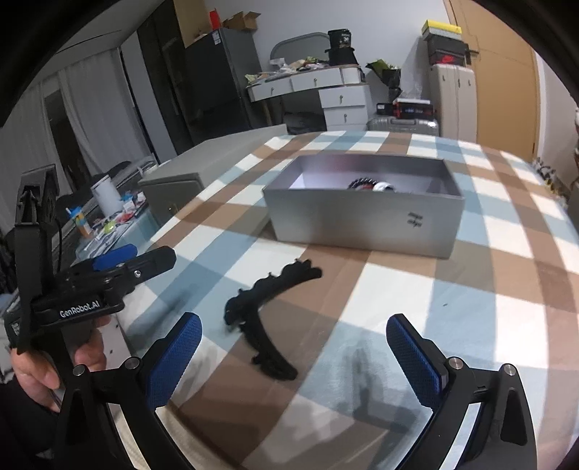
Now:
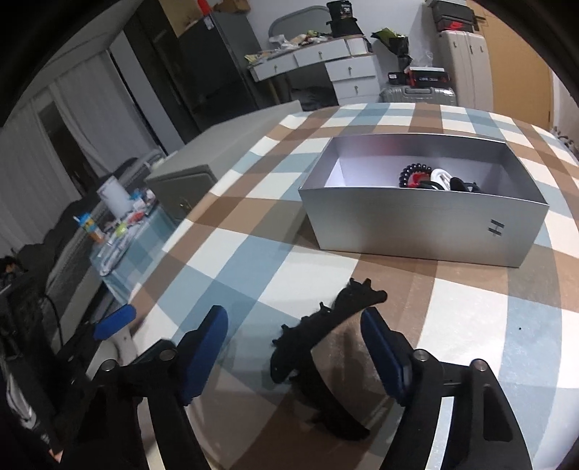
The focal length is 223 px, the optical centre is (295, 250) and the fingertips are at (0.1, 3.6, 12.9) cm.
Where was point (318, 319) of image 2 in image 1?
[265, 283]
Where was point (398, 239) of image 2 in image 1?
[339, 232]
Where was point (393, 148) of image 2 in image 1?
[346, 165]
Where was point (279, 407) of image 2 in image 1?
[229, 353]
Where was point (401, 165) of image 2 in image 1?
[351, 179]
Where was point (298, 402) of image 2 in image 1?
[244, 347]
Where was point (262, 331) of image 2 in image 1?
[223, 294]
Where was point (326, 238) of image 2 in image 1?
[281, 230]
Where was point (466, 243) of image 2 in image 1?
[393, 234]
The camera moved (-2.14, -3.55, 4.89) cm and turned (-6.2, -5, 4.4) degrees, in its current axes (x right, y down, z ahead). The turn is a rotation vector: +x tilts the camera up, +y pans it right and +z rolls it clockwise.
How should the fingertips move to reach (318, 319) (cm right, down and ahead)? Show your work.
In image 1: (265, 283)
Lens distortion: small
Without the rotation = (265, 283) rotated by (6.2, 5, -4.4) degrees = (286, 260)
Shift in y = 260 - 319 = -59 px
Pixels from centre = 260 - 250 = 10 px
Depth = (focal length * move down - pixels from centre * move ahead) / shift = (223 * (-3.55) - 10 * 4.89) / (-59) = (-791.65 - 48.9) / (-59) = -840.55 / (-59) = 14.2 cm
Right of the camera = (x - centre x) * depth / focal length = (318 - 295) * 14.2 / 223 = 1.5 cm
Down from the camera = (y - centre y) * depth / focal length = (319 - 250) * 14.2 / 223 = 4.4 cm
Offset = (right, down, depth) - fingertips = (1.5, 4.4, 14.2) - (0.1, 3.6, 12.9) = (1.4, 0.8, 1.3) cm
Is that point where the fingertips would close? maybe
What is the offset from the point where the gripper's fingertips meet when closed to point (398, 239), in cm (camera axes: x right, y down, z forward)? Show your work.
In image 1: (339, 232)
Lens distortion: too large to triangulate
Estimated depth: about 14.9 cm
Right of the camera: about 7.4 cm
Down from the camera: about -0.9 cm
Offset = (right, down, depth) - fingertips = (7.4, -0.9, 14.9) - (0.1, 3.6, 12.9) = (7.3, -4.5, 2.0) cm
Is that point where the fingertips would close? no
